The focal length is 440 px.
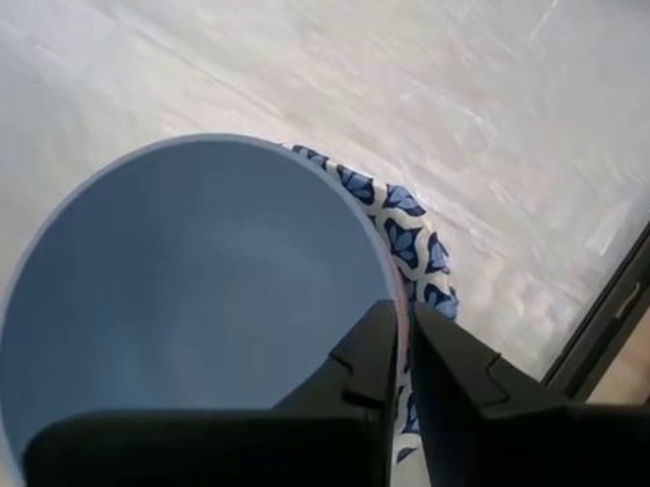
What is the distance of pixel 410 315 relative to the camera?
9.4 centimetres

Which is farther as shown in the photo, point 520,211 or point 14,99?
point 14,99

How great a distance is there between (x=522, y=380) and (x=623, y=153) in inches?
10.23

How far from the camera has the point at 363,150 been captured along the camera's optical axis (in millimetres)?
288

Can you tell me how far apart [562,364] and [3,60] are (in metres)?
0.45

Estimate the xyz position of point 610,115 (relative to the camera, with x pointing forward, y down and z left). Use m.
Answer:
(0.264, -0.080, -0.179)

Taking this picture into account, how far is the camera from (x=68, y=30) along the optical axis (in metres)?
0.35

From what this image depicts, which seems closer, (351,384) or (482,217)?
(351,384)

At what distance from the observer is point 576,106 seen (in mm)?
269

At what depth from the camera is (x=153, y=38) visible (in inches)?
13.11

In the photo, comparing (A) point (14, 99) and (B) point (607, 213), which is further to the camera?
(A) point (14, 99)

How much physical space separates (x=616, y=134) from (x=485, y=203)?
0.09m

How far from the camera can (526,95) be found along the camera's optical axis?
0.28 meters

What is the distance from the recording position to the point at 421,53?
295 mm

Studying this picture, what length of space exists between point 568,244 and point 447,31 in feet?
0.53

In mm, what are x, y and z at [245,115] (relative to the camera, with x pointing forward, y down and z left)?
(308, -88, 54)

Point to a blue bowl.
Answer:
[191,311]

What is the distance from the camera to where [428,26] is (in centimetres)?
29.8
